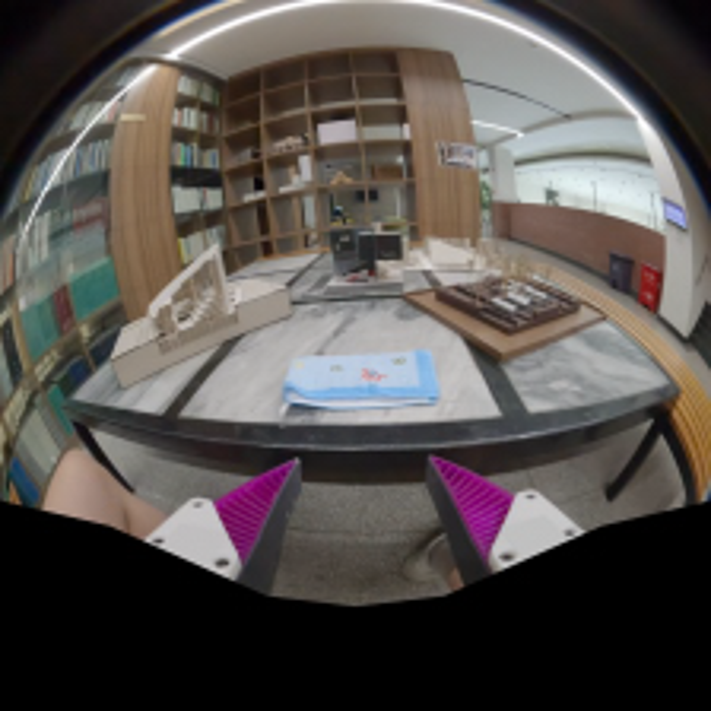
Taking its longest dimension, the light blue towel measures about 25.1cm.
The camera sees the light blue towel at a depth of 44.7cm.
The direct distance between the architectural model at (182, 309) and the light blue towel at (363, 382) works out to 59.5cm.
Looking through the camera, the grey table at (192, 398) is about 46.7cm away.
